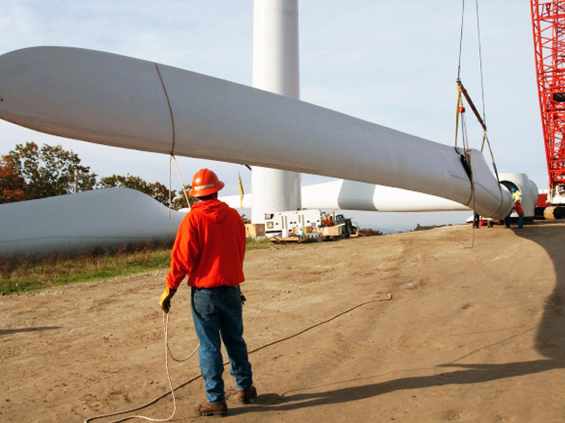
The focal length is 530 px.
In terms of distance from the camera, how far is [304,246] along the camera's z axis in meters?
14.3

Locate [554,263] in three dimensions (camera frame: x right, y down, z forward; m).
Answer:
(4.51, 0.87, 8.79)

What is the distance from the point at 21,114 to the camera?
3.91m

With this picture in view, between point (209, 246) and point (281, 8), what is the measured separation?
16.7m

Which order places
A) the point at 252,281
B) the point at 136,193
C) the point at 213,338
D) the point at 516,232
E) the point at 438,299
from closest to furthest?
1. the point at 213,338
2. the point at 438,299
3. the point at 252,281
4. the point at 516,232
5. the point at 136,193

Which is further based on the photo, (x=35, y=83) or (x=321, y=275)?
(x=321, y=275)

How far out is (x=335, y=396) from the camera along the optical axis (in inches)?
142

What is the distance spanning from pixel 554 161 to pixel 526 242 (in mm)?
23399

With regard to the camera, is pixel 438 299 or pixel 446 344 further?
pixel 438 299

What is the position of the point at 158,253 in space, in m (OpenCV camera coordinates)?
(-3.26, 1.09, 13.71)

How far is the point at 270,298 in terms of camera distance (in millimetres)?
7225

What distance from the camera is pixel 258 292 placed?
768 centimetres

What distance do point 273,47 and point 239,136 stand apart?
14565 mm

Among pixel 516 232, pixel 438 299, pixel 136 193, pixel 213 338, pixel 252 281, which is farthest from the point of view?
pixel 136 193

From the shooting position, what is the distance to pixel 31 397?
3838mm

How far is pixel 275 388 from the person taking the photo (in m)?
3.84

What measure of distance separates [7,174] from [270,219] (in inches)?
445

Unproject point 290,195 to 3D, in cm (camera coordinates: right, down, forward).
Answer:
(32, -61, 1972)

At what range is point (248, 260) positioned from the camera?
11632 millimetres

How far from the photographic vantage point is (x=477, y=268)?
8.76m

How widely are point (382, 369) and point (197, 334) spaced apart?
59.7 inches

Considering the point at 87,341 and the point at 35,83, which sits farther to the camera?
the point at 87,341

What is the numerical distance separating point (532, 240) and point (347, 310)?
774 cm
